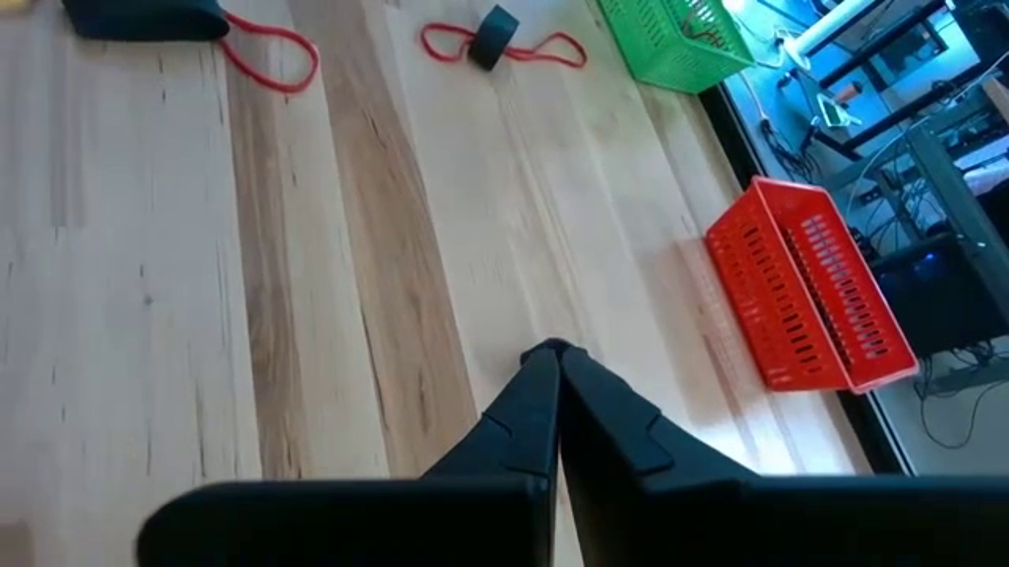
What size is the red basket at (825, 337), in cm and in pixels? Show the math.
Real size: about 13.9 cm
Edges: (747, 193), (850, 388)
Size in pixels = sqrt((850 - 747)^2 + (388 - 193)^2) = 221 px
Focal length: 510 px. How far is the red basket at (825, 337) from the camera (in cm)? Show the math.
Depth = focal length * real size / size in pixels = 510 * 13.9 / 221 = 32.1 cm
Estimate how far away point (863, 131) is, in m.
2.955
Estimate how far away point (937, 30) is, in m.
3.027
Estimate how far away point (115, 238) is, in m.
0.179
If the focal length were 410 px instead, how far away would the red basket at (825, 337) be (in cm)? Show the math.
Depth = focal length * real size / size in pixels = 410 * 13.9 / 221 = 25.8 cm
